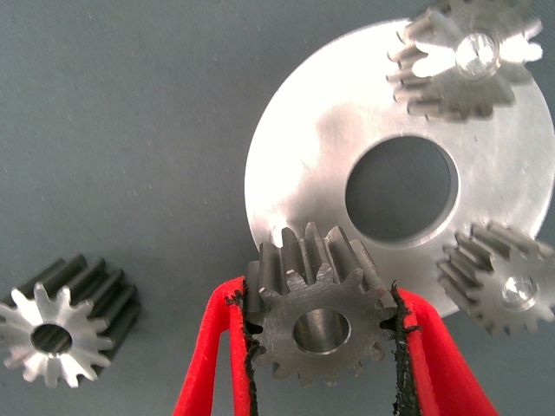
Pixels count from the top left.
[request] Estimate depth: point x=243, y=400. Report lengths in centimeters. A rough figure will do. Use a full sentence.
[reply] Relative to the camera, point x=243, y=400 sits at a depth of 7 cm.
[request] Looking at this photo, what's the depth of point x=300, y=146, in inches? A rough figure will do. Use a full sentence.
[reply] Point x=300, y=146 appears at a camera distance of 6 in.
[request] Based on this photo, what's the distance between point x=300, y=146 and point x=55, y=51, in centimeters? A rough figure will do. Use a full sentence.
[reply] Point x=300, y=146 and point x=55, y=51 sit about 11 cm from each other.
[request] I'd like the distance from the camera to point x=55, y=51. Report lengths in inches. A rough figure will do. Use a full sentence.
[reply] Point x=55, y=51 sits 5 in from the camera.
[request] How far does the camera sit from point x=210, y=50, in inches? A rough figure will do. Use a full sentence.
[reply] Relative to the camera, point x=210, y=50 sits at a depth of 5 in.
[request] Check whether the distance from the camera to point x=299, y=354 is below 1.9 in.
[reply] no
